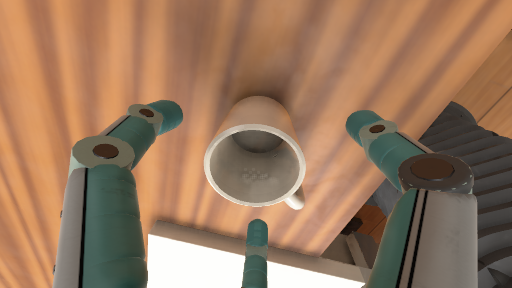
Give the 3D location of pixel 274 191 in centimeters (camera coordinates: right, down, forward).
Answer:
(1.5, 3.8, 14.9)

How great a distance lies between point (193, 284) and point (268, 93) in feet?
1.106

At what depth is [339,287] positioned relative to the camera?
0.971 feet

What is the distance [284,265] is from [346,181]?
15.7 centimetres

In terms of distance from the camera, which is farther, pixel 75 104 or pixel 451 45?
pixel 75 104

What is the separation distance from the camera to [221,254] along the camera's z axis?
0.268m

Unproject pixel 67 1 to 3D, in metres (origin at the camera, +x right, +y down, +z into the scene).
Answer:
(-0.151, -0.114, 0.150)

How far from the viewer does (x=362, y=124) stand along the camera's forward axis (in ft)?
0.327

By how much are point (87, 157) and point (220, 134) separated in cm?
6.5

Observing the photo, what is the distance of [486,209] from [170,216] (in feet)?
1.906

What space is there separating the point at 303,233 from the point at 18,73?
1.217 ft

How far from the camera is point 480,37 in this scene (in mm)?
148

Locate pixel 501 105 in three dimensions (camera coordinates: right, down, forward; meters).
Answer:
(1.184, -0.186, 0.904)

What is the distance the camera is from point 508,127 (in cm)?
95.5

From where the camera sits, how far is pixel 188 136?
0.205 meters

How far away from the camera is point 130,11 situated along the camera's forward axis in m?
0.151

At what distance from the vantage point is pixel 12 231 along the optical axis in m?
0.310

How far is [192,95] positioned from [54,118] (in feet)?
0.520

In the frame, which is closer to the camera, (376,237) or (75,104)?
(75,104)

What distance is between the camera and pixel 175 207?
10.30 inches

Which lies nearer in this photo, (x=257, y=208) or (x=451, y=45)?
(x=451, y=45)

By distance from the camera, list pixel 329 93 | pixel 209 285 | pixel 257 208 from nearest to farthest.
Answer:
pixel 329 93
pixel 257 208
pixel 209 285

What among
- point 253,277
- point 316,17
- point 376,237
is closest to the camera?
point 253,277
